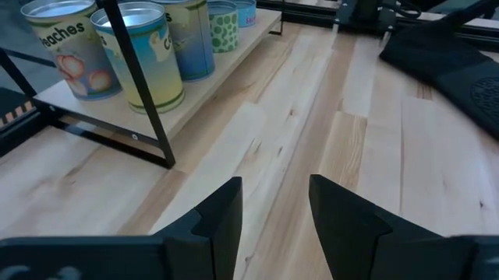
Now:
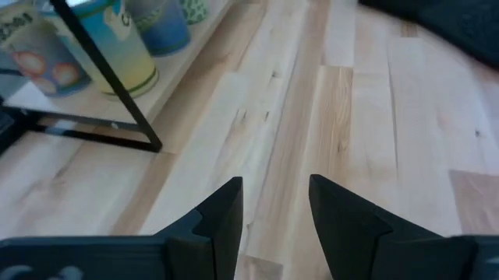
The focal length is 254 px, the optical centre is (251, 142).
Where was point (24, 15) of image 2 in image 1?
[78, 25]
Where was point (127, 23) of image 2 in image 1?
[168, 47]
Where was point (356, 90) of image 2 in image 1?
[368, 141]
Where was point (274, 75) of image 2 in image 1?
[291, 113]
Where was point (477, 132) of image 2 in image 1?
[481, 204]
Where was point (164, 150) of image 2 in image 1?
[176, 168]
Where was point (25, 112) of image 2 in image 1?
[53, 108]
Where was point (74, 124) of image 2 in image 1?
[94, 127]
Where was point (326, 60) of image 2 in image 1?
[343, 107]
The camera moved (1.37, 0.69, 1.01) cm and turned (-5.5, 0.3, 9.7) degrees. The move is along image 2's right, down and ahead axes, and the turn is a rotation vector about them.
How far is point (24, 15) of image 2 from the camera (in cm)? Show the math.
Match in image 1: (78, 25)
Lens distortion: small
Corrected for the turn = (78, 25) rotated by (5.5, -0.3, -9.7) degrees = (48, 27)
Parallax in x = 48 − 24 = 24 px
Pixels from centre = 48 − 251 = -203 px
Depth = (focal length × move right − pixels from centre × move ahead) / parallax = (254 × 1.37 − (-203) × 1.01) / 24 = (347.98 − (-205.03)) / 24 = 553.01 / 24 = 23.0 cm
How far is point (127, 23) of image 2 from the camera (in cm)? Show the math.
Match in image 1: (168, 47)
Lens distortion: small
Corrected for the turn = (168, 47) rotated by (5.5, -0.3, -9.7) degrees = (146, 34)
Parallax in x = 146 − 127 = 19 px
Pixels from centre = 146 − 251 = -105 px
Depth = (focal length × move right − pixels from centre × move ahead) / parallax = (254 × 1.37 − (-105) × 1.01) / 19 = (347.98 − (-106.05)) / 19 = 454.03 / 19 = 23.9 cm
